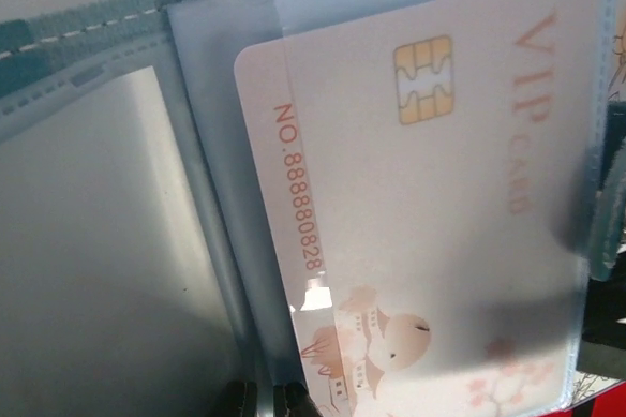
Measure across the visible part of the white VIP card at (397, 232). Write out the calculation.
Actual span ≈ 5.5 cm
Edges: (279, 261), (586, 186)
Apparent span = √((586 - 279)² + (261 - 186)²) = 316 px
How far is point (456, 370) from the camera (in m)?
0.091
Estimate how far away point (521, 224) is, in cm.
8.0
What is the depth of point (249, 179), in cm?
7.4
